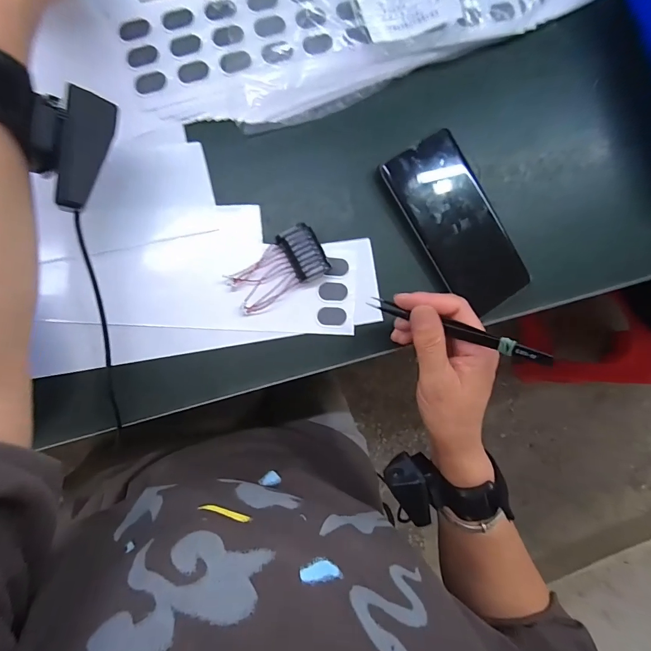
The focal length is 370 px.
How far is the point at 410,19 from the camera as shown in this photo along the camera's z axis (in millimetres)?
300

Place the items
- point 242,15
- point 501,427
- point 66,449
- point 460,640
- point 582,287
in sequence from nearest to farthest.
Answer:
1. point 460,640
2. point 242,15
3. point 582,287
4. point 66,449
5. point 501,427

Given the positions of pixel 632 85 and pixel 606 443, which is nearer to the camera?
pixel 632 85

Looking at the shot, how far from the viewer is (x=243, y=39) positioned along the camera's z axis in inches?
11.76

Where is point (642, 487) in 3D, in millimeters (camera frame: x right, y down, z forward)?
(1004, 514, 1181)

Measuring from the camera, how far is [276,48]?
302mm

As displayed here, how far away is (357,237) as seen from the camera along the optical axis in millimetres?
329

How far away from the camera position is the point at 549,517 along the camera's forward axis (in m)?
1.180

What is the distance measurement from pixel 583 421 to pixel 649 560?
0.461 metres

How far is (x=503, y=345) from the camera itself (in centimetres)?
25.1

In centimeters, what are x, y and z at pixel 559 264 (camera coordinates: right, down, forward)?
(21.7, -5.6, 34.5)

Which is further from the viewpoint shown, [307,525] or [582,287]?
[582,287]

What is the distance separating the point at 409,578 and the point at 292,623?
93mm

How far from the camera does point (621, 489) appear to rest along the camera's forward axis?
1166mm

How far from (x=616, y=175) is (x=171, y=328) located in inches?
17.40

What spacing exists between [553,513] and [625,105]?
121.5cm

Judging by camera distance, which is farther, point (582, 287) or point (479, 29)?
point (582, 287)

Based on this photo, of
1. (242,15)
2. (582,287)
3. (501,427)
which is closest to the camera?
(242,15)

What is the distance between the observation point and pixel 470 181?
0.323 meters

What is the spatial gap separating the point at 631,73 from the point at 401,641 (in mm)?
525

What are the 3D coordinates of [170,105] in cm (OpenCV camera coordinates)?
(-12.4, -17.6, 29.7)

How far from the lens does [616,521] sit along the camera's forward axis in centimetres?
113.9

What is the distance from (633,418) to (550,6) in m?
1.287
